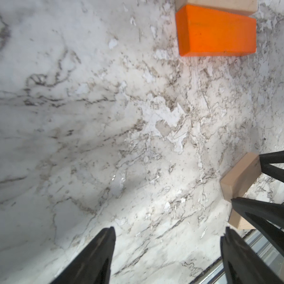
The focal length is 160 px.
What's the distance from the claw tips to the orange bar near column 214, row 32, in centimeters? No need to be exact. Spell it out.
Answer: Fourteen centimetres.
